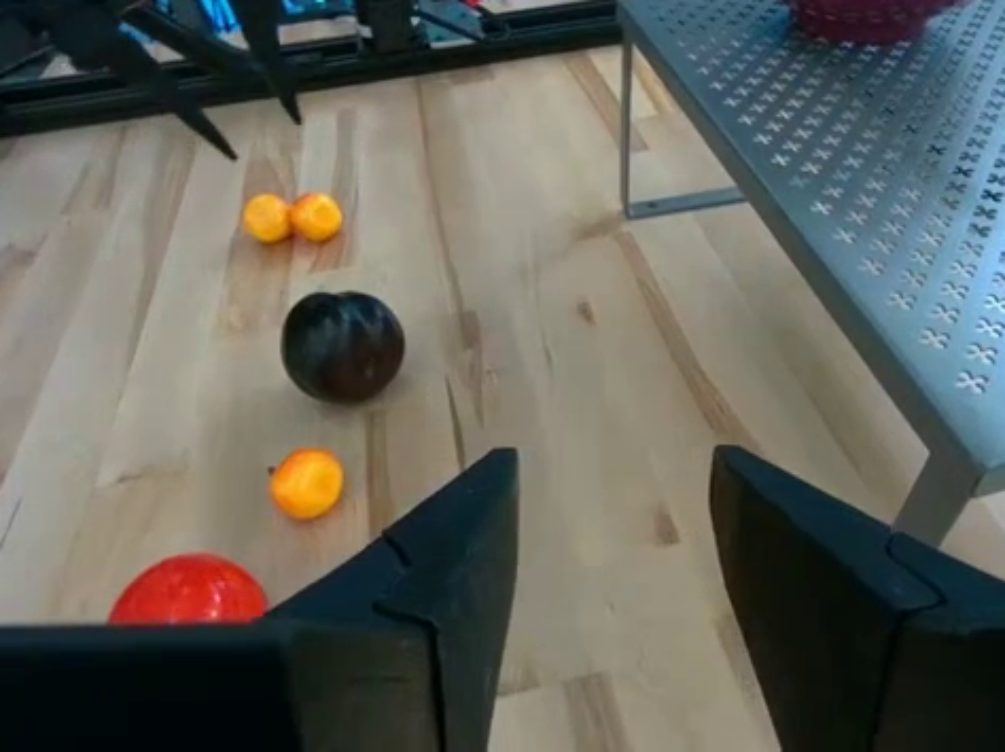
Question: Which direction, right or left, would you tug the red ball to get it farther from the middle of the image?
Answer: left

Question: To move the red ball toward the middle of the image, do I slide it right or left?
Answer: right

